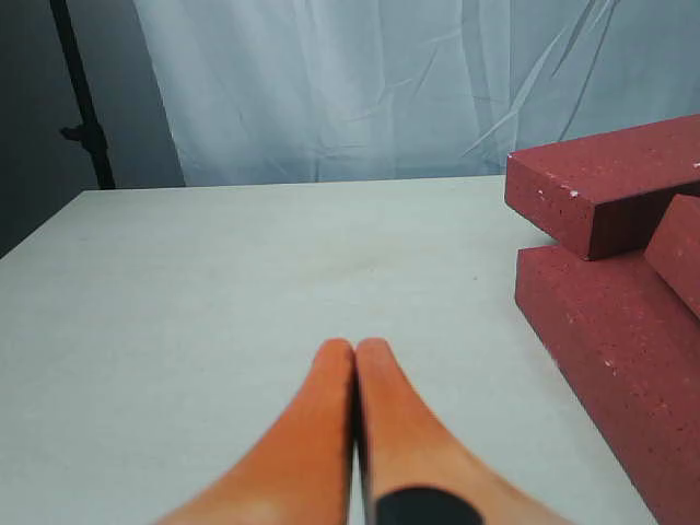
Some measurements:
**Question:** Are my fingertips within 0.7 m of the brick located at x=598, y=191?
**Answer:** yes

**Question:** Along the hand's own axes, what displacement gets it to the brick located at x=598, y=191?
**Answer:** right: 0.181 m, down: 0.036 m and forward: 0.282 m

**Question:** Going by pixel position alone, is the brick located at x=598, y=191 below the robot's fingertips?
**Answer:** no

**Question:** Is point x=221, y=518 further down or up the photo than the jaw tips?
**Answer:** down

